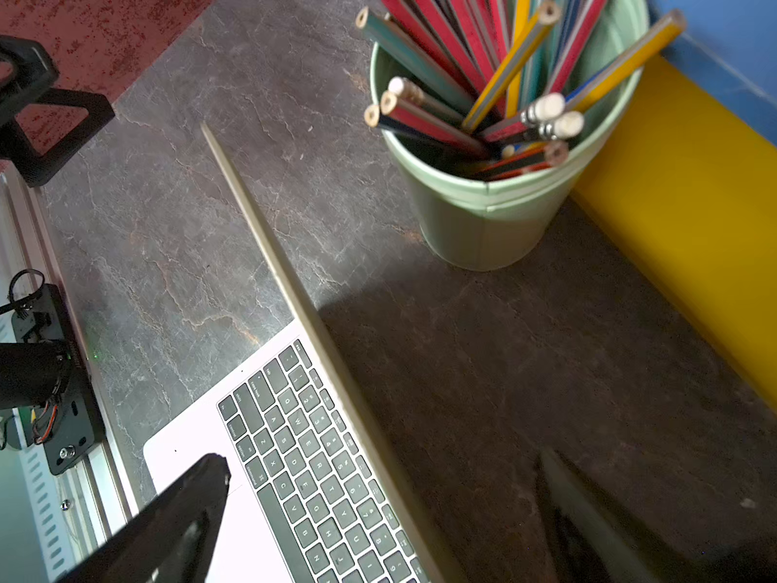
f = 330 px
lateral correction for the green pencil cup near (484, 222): right
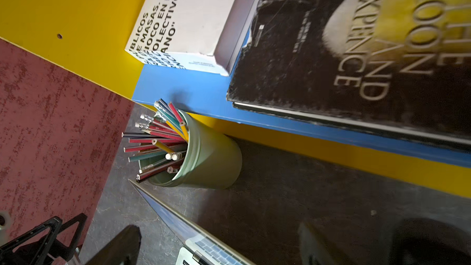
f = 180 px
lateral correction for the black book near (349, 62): right
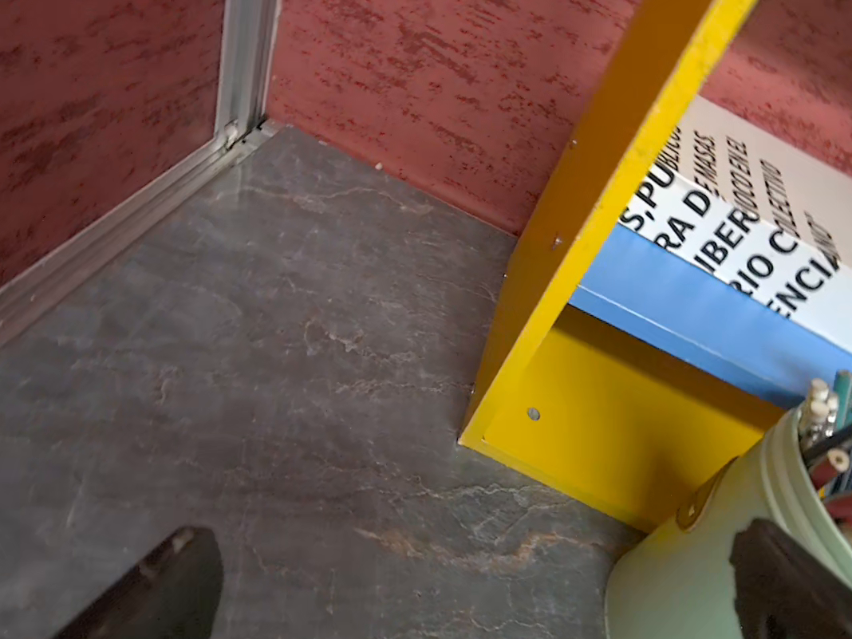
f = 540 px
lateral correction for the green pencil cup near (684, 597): right
